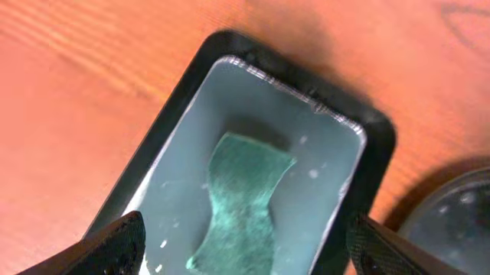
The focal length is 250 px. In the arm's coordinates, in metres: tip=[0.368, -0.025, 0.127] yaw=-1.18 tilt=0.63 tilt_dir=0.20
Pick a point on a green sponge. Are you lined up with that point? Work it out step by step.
Green sponge: at (241, 202)
Where the gripper would land if lowered vertically: (226, 201)
Error right in the picture ≈ 0.013 m
Error up in the picture ≈ -0.001 m
Picture right, in the arm's axes = (cos(yaw), sin(yaw)) = (cos(-1.18), sin(-1.18)) = (0.381, -0.925)
Picture up, in the arm's axes = (-sin(yaw), cos(yaw)) = (0.925, 0.381)
Move = error right × picture right + error up × picture up = 0.013 × (0.381, -0.925) + (-0.001) × (0.925, 0.381) = (0.004, -0.012) m
New position = tip + move = (0.368, -0.025) + (0.004, -0.012) = (0.372, -0.037) m
Length of the move = √(0.004² + (-0.012)²) = 0.013 m
Lined up (within 0.02 m)? 0.013 < 0.02, so yes
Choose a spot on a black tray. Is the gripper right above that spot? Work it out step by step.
Black tray: at (200, 78)
Where the gripper would land if lowered vertically: (226, 201)
Error right in the picture ≈ -0.025 m
Error up in the picture ≈ 0.111 m
Picture right, in the arm's axes = (cos(yaw), sin(yaw)) = (cos(-1.18), sin(-1.18)) = (0.381, -0.925)
Picture up, in the arm's axes = (-sin(yaw), cos(yaw)) = (0.925, 0.381)
Move = error right × picture right + error up × picture up = -0.025 × (0.381, -0.925) + 0.111 × (0.925, 0.381) = (0.093, 0.065) m
New position = tip + move = (0.368, -0.025) + (0.093, 0.065) = (0.461, 0.040) m
Length of the move = √(0.093² + 0.065²) = 0.113 m
Lined up (within 0.02 m)? 0.113 ≥ 0.02, so no
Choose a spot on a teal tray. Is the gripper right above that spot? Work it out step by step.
Teal tray: at (192, 100)
Where the gripper would land if lowered vertically: (226, 201)
Error right in the picture ≈ -0.032 m
Error up in the picture ≈ 0.090 m
Picture right, in the arm's axes = (cos(yaw), sin(yaw)) = (cos(-1.18), sin(-1.18)) = (0.381, -0.925)
Picture up, in the arm's axes = (-sin(yaw), cos(yaw)) = (0.925, 0.381)
Move = error right × picture right + error up × picture up = -0.032 × (0.381, -0.925) + 0.090 × (0.925, 0.381) = (0.071, 0.064) m
New position = tip + move = (0.368, -0.025) + (0.071, 0.064) = (0.439, 0.039) m
Length of the move = √(0.071² + 0.064²) = 0.096 m
Lined up (within 0.02 m)? 0.096 ≥ 0.02, so no
